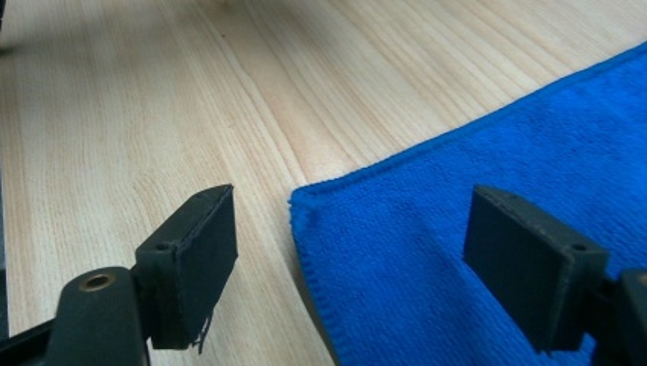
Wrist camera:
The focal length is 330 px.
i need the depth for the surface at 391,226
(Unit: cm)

12.7 centimeters

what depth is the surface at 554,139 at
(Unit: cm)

14.1 centimeters

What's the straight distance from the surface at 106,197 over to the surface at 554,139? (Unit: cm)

19.3 centimeters

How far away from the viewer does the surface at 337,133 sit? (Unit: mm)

151 millimeters

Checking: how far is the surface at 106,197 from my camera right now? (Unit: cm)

14.0 centimeters

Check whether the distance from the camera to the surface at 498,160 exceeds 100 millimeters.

Yes

